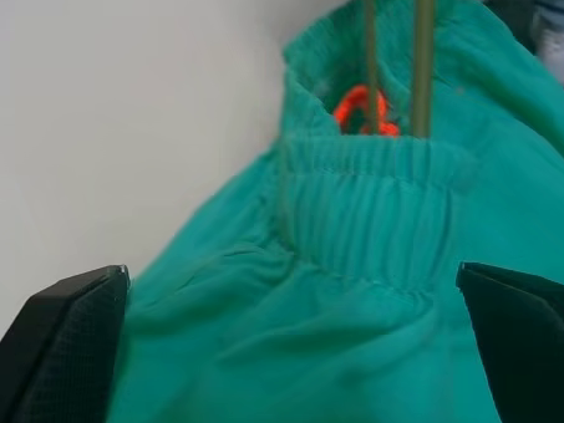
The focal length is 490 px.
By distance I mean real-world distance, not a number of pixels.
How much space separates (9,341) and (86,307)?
0.013 meters

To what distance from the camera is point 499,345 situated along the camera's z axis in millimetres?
90

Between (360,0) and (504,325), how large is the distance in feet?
0.585

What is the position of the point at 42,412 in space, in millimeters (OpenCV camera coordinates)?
(-31, 26, 61)

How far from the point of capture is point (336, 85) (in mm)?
231

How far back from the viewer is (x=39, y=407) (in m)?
0.060

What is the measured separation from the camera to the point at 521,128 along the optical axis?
226 mm

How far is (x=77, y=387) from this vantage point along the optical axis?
0.071m

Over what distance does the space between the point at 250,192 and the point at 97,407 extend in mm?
129

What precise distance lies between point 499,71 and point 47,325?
223 mm

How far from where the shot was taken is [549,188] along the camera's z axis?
0.211 metres

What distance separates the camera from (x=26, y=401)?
58mm

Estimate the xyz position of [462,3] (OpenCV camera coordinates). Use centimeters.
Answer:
(8.3, -9.6, 23.6)

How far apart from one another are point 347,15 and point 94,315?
0.193m

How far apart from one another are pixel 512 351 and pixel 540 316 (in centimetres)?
1.1

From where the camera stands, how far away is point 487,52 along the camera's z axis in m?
0.231

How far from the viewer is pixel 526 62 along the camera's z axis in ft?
0.749

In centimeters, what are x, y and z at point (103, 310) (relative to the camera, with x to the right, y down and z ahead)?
(-3.2, 1.8, 8.6)
